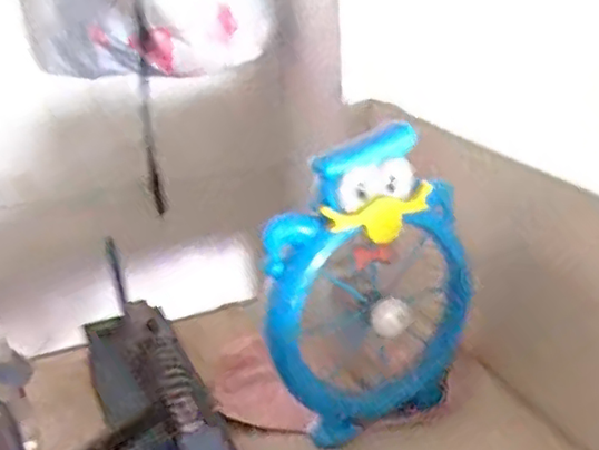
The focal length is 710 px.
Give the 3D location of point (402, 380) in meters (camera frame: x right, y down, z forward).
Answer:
(0.111, 0.168, 0.754)

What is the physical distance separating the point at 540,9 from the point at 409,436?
1.051 m

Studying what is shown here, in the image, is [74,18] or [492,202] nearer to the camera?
[492,202]

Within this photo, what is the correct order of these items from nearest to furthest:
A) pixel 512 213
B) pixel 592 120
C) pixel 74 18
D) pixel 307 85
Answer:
pixel 512 213, pixel 74 18, pixel 307 85, pixel 592 120

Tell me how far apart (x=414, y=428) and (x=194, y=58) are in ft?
2.009

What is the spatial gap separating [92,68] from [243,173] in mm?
406

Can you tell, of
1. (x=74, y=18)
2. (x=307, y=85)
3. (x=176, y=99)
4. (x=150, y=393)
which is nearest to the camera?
(x=150, y=393)

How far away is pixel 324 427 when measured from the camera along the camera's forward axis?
734mm

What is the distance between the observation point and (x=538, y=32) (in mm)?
1475

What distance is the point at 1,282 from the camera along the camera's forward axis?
1371 millimetres

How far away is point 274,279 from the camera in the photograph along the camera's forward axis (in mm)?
679

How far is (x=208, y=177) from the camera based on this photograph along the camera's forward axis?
1437 mm

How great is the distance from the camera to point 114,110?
1.237 meters

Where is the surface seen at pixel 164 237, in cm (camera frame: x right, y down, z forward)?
(-27.7, 2.9, 150.3)

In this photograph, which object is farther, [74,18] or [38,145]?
[38,145]

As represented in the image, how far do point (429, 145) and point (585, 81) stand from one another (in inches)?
41.70

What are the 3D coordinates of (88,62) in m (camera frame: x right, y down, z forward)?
(-0.315, -0.242, 1.129)

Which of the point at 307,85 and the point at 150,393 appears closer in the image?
the point at 150,393

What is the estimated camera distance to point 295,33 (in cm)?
123.2

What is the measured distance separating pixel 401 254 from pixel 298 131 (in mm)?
738

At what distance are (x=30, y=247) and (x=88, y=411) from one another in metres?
0.640

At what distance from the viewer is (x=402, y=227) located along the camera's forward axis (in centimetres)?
67.8

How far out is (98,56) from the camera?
3.581 ft
